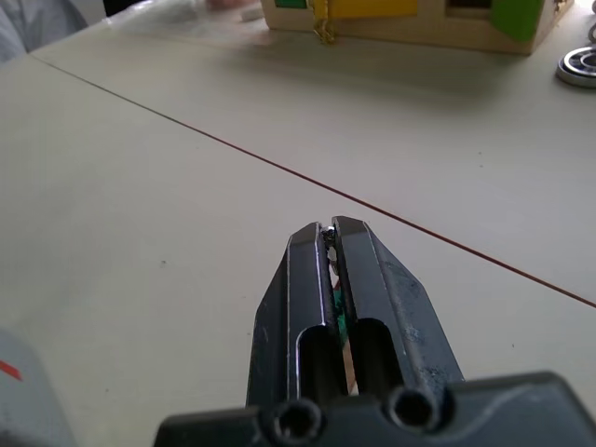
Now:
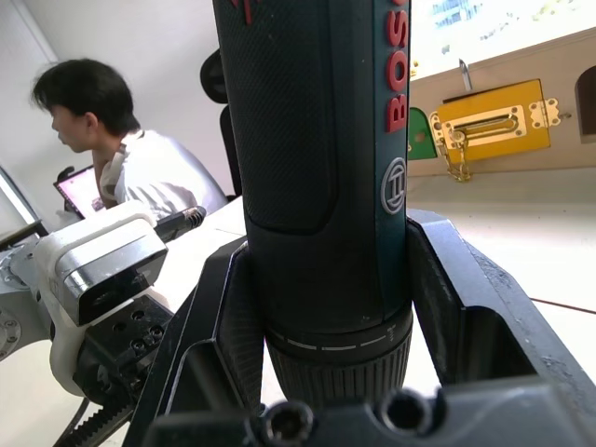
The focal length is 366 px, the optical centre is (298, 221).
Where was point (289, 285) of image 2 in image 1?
moved
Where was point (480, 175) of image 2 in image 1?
[346, 40]
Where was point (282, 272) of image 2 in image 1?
moved
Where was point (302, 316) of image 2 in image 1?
moved
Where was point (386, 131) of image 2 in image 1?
moved
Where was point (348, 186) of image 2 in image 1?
moved
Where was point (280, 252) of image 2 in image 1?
moved
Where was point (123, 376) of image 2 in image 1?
out of view
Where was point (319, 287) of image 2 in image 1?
moved
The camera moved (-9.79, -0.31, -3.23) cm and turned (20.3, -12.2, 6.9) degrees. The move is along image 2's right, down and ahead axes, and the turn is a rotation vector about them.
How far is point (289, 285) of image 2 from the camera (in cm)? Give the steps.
In image 1: it moved, so can't triangulate
Depth ≈ 7.6 cm
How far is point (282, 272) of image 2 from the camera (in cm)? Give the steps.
In image 1: it moved, so can't triangulate
Depth ≈ 7.5 cm
